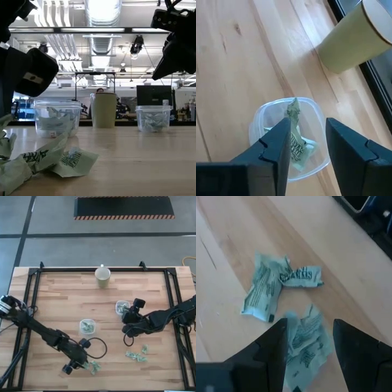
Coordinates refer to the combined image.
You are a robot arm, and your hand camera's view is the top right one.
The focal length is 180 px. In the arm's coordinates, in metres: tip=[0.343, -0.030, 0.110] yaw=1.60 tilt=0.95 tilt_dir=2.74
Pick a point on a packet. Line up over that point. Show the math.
Packet: at (295, 122)
Spot straight below the gripper: (250, 154)
Error right in the picture ~ 0.033 m
Error up in the picture ~ 0.031 m
Picture right, in the arm's axes = (cos(yaw), sin(yaw)) = (cos(1.60), sin(1.60)) = (-0.029, 1.000)
Picture up, in the arm's axes = (-sin(yaw), cos(yaw)) = (-1.000, -0.029)
Move = error right * picture right + error up * picture up = 0.033 * (-0.029, 1.000) + 0.031 * (-1.000, -0.029) = (-0.032, 0.032) m
Target = tip + move = (0.343, -0.030) + (-0.032, 0.032) = (0.311, 0.002) m
Length of the move = sqrt((-0.032)**2 + 0.032**2) = 0.045 m
Lined up already (within 0.02 m)? 0.045 >= 0.02, so no
